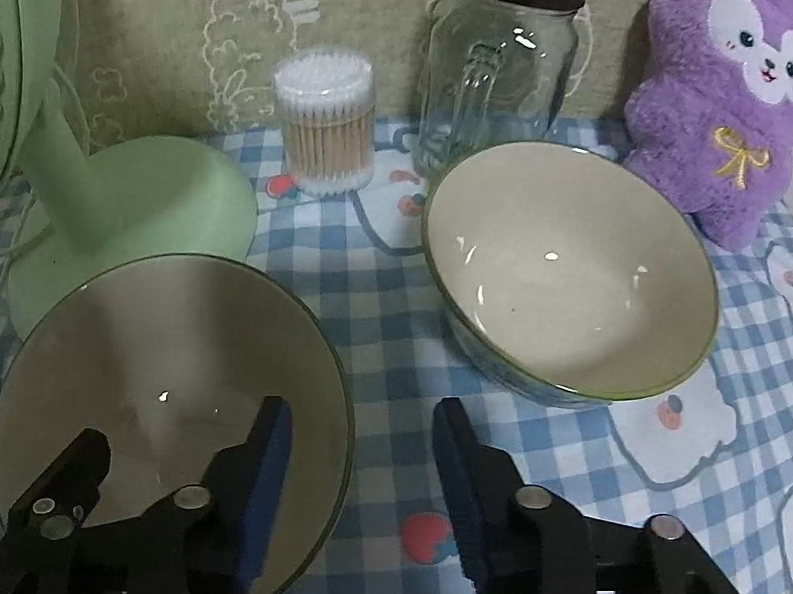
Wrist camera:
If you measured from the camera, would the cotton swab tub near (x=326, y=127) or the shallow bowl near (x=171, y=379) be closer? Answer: shallow bowl
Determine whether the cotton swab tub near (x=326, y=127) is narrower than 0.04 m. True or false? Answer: false
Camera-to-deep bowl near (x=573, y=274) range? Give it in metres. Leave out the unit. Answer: 0.201
